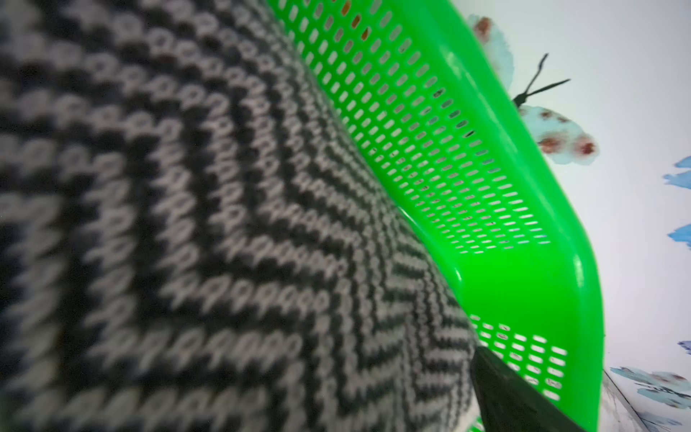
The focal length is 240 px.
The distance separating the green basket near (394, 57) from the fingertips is 123 mm.
